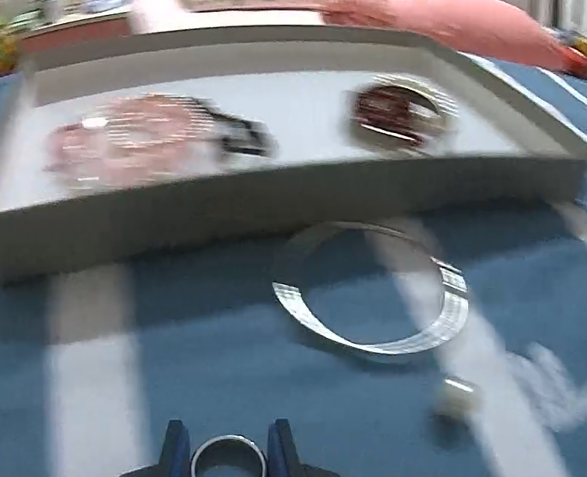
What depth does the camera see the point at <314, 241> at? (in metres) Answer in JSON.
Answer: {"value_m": 0.189}
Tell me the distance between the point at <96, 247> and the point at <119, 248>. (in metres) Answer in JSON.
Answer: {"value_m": 0.009}
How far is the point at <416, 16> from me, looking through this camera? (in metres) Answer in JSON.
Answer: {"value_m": 1.148}
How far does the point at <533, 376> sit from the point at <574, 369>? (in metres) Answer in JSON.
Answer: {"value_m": 0.024}
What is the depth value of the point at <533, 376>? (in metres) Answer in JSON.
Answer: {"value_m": 0.150}
